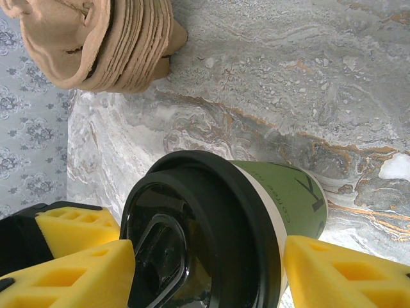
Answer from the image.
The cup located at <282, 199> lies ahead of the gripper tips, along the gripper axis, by 3 cm.
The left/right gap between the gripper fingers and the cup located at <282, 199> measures 4 cm to the right.
